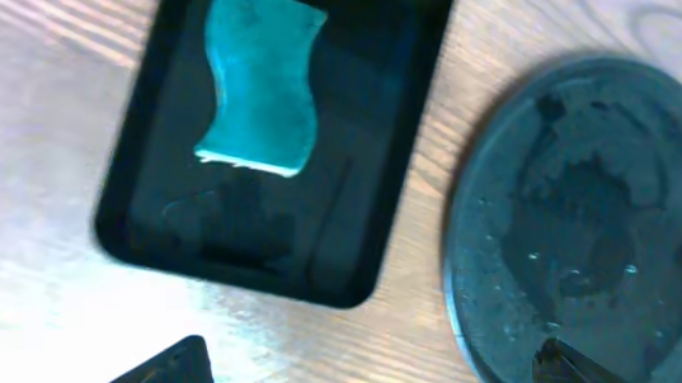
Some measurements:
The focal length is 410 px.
In this image, the teal sponge sits on the gripper's left.
The approach depth from the fingertips to the small rectangular black tray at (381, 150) is about 25.2 centimeters.
The arm's lateral step to align the jaws with the small rectangular black tray is 0.7 centimeters to the right.
In the wrist camera frame, the gripper points at the teal sponge by going up.
